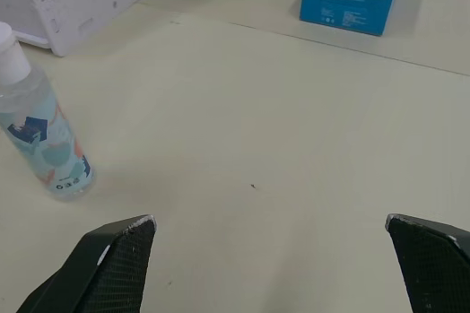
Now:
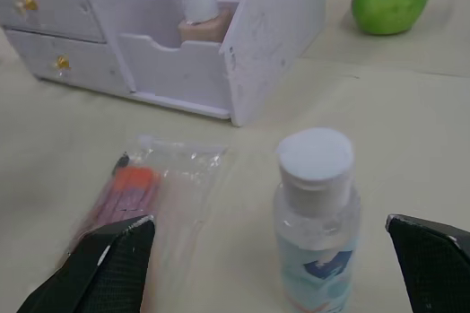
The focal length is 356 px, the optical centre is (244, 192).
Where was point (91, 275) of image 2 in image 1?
on the gripper
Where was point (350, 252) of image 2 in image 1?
[43, 121]
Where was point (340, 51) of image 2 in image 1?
[174, 1]
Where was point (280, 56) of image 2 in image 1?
out of view
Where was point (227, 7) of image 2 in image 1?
out of view
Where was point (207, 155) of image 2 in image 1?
hidden
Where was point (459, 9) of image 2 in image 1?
out of view
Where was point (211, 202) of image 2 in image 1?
hidden
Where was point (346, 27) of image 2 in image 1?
out of view
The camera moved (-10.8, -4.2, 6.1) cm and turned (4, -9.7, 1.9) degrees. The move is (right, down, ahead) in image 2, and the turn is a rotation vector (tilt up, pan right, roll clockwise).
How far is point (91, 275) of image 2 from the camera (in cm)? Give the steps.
Same point in image 1: it moves with the camera, so can't triangulate
Depth ≈ 6.5 cm
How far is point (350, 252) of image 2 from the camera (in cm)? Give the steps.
Same point in image 1: (43, 121)
Lens distortion: small
Without the rotation = (43, 121) rotated by (-4, 9.7, -1.9) degrees = (116, 156)
Parallax in x = 116 - 350 = -234 px
Pixels from centre = 116 - 244 = -128 px
Depth = (focal length · move right - pixels from centre · move ahead) / parallax = (356 · (-10.8) - (-128) · 6.1) / (-234) = (-3844.8 - (-780.8)) / (-234) = -3064 / (-234) = 13.1 cm
